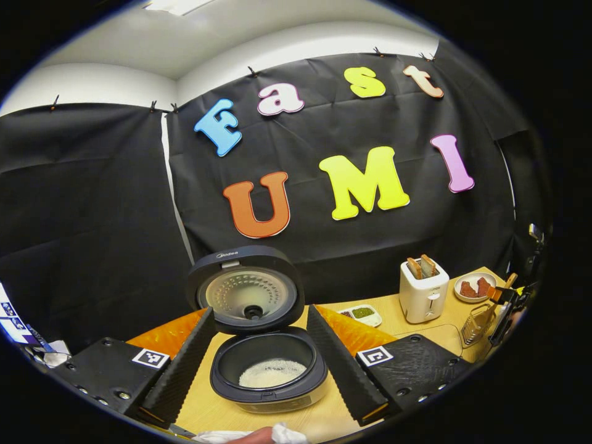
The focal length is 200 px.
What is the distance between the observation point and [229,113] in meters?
0.84

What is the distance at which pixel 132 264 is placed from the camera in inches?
24.49

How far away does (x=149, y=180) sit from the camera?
77.4 centimetres

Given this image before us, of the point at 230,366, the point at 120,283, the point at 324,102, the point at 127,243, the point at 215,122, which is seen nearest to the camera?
the point at 230,366

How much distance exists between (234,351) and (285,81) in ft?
4.03

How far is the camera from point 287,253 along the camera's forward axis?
2.682ft

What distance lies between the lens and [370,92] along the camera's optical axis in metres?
0.68

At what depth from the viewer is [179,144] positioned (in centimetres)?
90.9

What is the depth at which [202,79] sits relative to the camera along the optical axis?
1153 millimetres

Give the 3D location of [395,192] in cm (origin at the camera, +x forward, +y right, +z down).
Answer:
(70.1, 39.7, -12.8)

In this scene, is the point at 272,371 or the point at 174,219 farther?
the point at 174,219

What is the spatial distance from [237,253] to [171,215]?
0.79 m

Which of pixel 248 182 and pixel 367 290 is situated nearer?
pixel 367 290

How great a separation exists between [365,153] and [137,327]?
1310 mm

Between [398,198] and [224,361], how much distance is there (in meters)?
0.80

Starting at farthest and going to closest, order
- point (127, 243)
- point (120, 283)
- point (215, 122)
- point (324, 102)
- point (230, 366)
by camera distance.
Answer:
point (215, 122), point (324, 102), point (127, 243), point (120, 283), point (230, 366)

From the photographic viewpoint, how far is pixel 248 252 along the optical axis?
0.30 metres

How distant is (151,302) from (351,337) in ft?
3.09

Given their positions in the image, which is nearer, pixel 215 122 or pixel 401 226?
pixel 401 226

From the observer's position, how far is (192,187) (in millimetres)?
910

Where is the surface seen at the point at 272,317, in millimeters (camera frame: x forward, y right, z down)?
(370, -43, 229)

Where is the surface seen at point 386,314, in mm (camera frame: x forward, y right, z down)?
(509, 298, 321)

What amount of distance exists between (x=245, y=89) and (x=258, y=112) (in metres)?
0.23
